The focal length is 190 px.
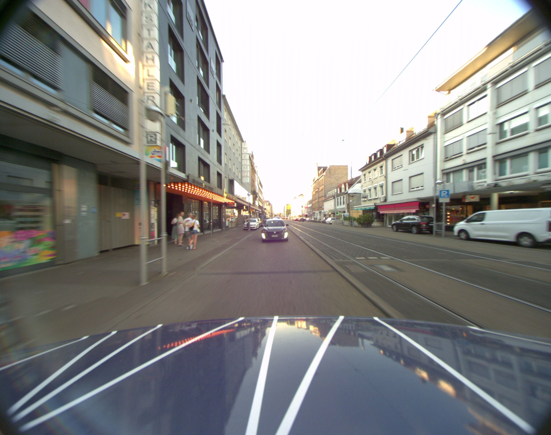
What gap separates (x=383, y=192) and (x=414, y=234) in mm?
15003

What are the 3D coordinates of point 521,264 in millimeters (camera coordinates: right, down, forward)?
(7803, 1440, 6152)

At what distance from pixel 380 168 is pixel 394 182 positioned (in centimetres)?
447

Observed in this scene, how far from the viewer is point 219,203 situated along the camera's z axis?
72.2 ft

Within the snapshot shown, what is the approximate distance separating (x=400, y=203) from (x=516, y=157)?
10876 mm

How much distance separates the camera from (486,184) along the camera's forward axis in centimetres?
1498

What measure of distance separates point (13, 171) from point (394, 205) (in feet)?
96.6

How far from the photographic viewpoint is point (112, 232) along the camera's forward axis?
343 inches

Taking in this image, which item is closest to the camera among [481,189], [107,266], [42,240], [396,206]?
[42,240]

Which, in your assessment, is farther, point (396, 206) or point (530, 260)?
point (396, 206)

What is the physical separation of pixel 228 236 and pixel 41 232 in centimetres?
1148

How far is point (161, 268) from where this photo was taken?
6.53 meters

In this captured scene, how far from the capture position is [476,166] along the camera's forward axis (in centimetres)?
1638

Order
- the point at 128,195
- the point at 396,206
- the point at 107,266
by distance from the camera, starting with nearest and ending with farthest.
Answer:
the point at 107,266, the point at 128,195, the point at 396,206

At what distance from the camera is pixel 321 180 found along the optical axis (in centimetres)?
7070

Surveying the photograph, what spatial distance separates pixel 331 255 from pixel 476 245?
9966 mm

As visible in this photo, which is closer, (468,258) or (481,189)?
(468,258)

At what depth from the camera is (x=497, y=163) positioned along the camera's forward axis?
14796 mm

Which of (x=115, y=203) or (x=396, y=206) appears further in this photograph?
(x=396, y=206)

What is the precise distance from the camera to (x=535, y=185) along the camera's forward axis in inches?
432

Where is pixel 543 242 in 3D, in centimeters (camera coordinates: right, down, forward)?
(1232, 105, 892)

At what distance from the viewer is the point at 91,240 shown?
271 inches

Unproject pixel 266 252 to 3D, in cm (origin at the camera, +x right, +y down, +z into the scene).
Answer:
(-47, 158, 942)
